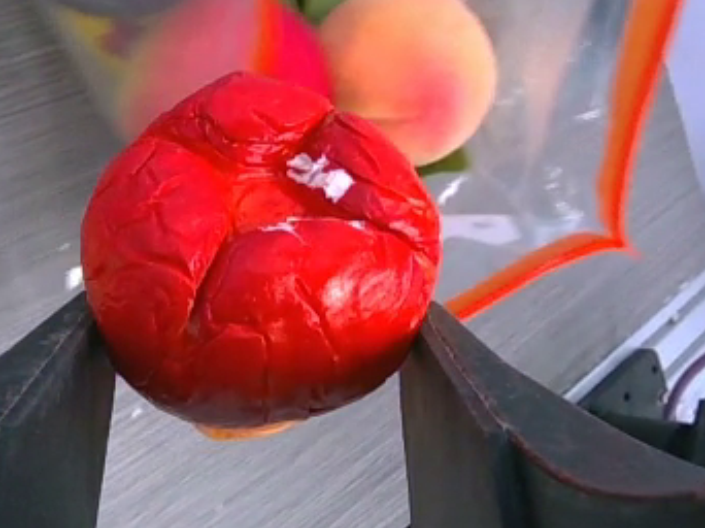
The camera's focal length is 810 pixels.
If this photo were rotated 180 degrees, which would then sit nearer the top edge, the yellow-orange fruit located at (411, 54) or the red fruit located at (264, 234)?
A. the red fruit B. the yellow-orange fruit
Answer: A.
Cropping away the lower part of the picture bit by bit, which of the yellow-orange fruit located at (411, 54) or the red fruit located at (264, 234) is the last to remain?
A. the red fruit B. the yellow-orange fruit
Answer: B.
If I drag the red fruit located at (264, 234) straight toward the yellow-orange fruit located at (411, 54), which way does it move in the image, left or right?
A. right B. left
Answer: A.
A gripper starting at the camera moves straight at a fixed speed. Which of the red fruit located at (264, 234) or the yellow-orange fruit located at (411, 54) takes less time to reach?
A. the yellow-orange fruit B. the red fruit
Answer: B.
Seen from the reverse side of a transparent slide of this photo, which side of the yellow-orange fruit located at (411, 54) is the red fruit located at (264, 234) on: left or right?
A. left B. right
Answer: B.
